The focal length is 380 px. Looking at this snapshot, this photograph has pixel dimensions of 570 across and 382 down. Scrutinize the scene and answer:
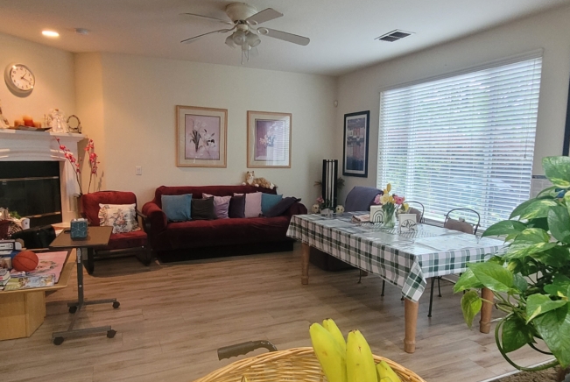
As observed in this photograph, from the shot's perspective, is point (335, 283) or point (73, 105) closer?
point (335, 283)

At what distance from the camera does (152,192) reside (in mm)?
5304

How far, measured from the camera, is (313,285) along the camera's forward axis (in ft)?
12.5

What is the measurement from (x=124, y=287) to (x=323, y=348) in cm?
357

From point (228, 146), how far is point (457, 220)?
3.42m

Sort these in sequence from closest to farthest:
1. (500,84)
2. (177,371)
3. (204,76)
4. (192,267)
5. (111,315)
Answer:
(177,371), (111,315), (500,84), (192,267), (204,76)

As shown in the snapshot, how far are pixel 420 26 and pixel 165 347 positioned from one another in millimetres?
3596

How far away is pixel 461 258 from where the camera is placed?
8.15 feet

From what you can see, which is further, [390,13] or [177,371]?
[390,13]

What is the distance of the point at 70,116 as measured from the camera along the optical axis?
4.98 m

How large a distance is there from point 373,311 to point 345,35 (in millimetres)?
2806

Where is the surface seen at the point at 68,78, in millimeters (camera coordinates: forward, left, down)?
(4954, 2722, -1400)

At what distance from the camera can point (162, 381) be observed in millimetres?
2188

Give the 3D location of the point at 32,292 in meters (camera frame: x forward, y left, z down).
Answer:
(2.62, 1.72, 0.70)

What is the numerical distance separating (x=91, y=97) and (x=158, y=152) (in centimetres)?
104

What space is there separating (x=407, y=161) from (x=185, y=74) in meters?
3.22

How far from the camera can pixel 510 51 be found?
352cm

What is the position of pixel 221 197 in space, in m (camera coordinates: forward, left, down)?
(5.30, 0.88, 0.11)

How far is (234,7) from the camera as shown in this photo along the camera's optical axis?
322 cm

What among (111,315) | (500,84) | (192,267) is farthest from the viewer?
(192,267)

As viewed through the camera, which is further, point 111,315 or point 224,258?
point 224,258

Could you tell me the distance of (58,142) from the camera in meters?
4.68

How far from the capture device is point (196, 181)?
18.2 feet
